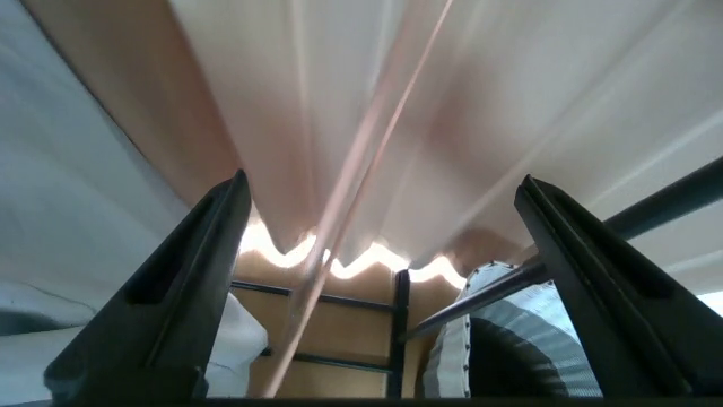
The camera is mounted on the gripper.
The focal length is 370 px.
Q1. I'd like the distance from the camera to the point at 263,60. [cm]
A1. 43.7 centimeters

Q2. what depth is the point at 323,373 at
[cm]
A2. 99.0 centimeters

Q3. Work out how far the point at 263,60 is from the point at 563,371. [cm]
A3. 89.5 centimeters

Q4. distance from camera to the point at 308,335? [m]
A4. 1.015 meters

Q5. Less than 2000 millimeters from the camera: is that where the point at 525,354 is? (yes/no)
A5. yes

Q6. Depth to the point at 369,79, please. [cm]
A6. 47.4 centimeters

